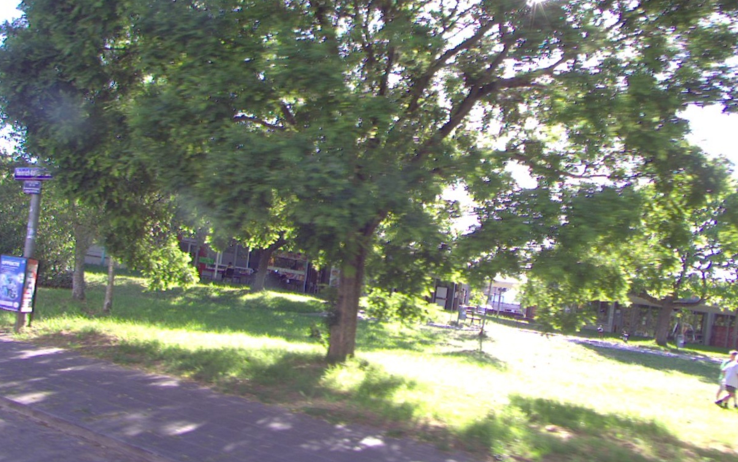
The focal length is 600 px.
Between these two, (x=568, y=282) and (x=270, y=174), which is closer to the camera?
(x=270, y=174)

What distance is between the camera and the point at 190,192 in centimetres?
587

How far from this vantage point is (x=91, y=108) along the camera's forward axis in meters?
8.56

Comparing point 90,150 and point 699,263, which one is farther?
point 699,263

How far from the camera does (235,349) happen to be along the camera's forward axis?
1072cm

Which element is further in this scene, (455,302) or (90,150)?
(455,302)

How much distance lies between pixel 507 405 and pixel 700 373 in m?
18.9

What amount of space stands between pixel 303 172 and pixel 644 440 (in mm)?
5150

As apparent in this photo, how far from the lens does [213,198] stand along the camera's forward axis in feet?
18.4

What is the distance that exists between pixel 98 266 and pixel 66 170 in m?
22.3

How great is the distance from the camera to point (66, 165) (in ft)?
26.0

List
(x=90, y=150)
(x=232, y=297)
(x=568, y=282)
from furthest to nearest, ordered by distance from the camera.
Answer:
(x=232, y=297), (x=90, y=150), (x=568, y=282)

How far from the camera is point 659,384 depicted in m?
17.9

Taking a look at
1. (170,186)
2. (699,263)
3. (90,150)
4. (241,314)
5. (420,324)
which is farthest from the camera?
(699,263)

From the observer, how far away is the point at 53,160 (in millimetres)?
8379

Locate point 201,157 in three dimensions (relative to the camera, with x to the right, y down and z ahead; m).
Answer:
(-1.65, -0.69, 5.97)

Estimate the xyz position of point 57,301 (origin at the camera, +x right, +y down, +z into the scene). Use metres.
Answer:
(-8.38, 1.80, 15.69)

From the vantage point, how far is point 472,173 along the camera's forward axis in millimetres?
6248

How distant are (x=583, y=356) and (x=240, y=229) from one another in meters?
21.0

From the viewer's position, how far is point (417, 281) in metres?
10.00

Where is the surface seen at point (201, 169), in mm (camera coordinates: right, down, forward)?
(-1635, -573, 5870)

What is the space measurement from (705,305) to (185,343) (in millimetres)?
45263

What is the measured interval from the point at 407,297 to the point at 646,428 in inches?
152
